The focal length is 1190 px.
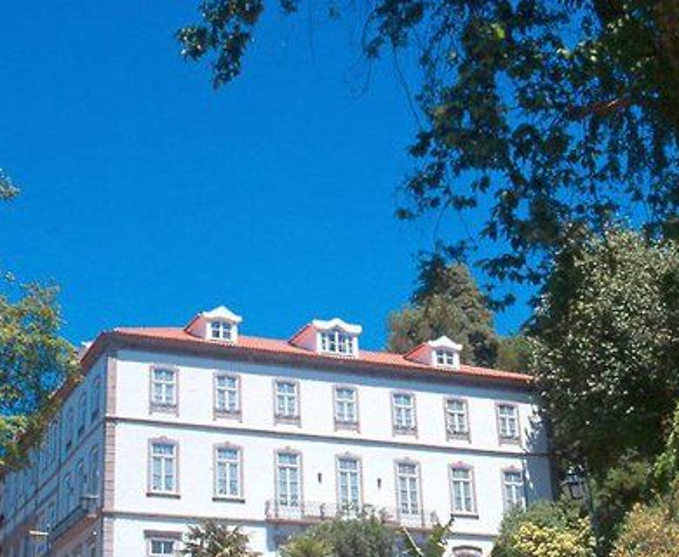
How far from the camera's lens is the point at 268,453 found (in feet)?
167

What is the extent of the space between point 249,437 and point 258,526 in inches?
149

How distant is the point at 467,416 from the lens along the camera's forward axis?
182 feet

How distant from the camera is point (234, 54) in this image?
1582 centimetres

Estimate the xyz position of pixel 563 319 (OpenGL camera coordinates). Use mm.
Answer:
(3071, -568, -16544)

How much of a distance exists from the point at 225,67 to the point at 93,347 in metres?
36.9

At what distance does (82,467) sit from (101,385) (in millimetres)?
4728

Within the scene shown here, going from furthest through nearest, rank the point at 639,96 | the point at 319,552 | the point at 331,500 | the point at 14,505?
1. the point at 14,505
2. the point at 331,500
3. the point at 319,552
4. the point at 639,96

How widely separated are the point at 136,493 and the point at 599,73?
1451 inches

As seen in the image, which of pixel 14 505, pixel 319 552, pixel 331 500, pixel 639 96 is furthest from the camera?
pixel 14 505

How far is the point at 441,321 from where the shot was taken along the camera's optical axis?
67505mm

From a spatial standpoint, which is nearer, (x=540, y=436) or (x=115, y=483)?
(x=115, y=483)

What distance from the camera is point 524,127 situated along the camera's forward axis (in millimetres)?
15486

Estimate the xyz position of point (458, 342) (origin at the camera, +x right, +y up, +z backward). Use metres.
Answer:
(6.75, -3.62, -67.91)

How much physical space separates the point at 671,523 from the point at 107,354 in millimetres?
26349

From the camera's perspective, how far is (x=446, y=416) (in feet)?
180

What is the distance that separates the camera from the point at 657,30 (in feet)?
46.1

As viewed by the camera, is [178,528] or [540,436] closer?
[178,528]

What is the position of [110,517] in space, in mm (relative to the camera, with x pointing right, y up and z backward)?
(-9188, -9612, -47094)

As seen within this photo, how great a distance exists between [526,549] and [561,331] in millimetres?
27357

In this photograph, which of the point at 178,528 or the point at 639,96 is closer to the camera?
the point at 639,96

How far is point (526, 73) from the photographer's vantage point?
14.7 m

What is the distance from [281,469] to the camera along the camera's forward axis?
167 ft
